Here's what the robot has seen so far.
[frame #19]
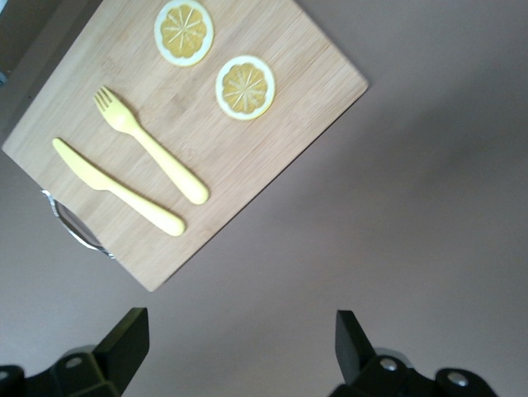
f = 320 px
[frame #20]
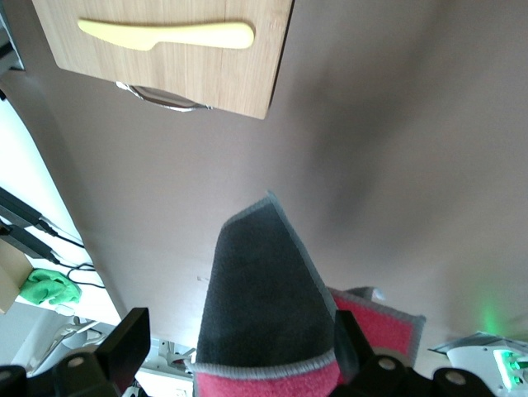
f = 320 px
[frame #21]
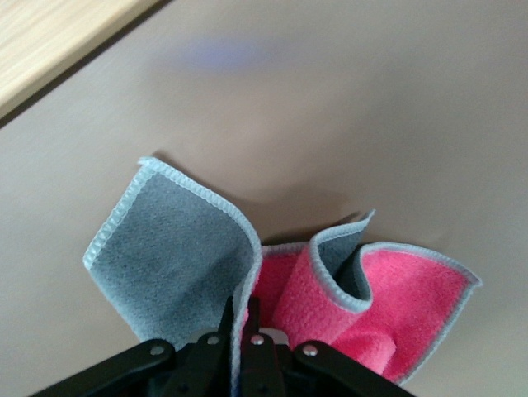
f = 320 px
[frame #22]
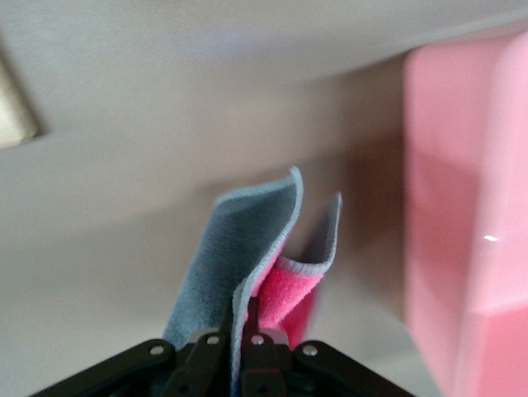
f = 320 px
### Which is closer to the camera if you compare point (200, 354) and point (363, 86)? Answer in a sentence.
Comparing how far point (200, 354) and point (363, 86) are from the camera, the nearer is point (200, 354).

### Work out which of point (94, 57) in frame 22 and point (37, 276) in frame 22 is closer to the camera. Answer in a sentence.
Looking at point (94, 57) in frame 22 and point (37, 276) in frame 22, what sits nearer the lens is point (94, 57) in frame 22.

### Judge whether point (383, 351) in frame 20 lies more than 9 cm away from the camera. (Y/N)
Y.

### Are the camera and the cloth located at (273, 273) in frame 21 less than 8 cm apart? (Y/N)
N.

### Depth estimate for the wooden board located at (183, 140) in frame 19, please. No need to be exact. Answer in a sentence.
Looking through the camera, the wooden board located at (183, 140) in frame 19 is about 33 cm away.

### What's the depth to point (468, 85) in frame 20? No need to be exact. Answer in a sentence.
The z-distance from the camera to point (468, 85) in frame 20 is 30 cm.

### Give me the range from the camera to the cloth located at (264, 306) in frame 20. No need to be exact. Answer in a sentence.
The distance from the camera to the cloth located at (264, 306) in frame 20 is 22 cm.

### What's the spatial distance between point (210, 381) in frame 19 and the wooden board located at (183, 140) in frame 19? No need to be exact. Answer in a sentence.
The distance from point (210, 381) in frame 19 to the wooden board located at (183, 140) in frame 19 is 31 cm.

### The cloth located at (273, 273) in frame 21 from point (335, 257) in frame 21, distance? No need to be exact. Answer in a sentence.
The 3D distance between the cloth located at (273, 273) in frame 21 and point (335, 257) in frame 21 comes to 4 cm.

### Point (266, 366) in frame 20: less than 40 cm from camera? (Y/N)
Y.

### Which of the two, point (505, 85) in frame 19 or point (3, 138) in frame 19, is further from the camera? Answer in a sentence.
Of point (505, 85) in frame 19 and point (3, 138) in frame 19, the more remote from the camera is point (3, 138) in frame 19.

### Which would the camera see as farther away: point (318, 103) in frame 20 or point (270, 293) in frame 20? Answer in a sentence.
Between point (318, 103) in frame 20 and point (270, 293) in frame 20, the more distant from the lens is point (318, 103) in frame 20.

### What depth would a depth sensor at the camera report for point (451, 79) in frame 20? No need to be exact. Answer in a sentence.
The scene depth at point (451, 79) in frame 20 is 30 cm.

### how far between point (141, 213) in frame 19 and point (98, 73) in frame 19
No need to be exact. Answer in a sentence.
The Euclidean distance from point (141, 213) in frame 19 to point (98, 73) in frame 19 measures 15 cm.

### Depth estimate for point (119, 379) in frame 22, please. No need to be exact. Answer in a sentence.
The photo places point (119, 379) in frame 22 at a depth of 10 cm.

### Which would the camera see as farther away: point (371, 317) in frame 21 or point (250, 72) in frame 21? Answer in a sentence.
Of the pair point (371, 317) in frame 21 and point (250, 72) in frame 21, the one farther out is point (371, 317) in frame 21.

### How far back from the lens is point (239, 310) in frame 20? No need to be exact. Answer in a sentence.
From the lens, point (239, 310) in frame 20 is about 22 cm away.

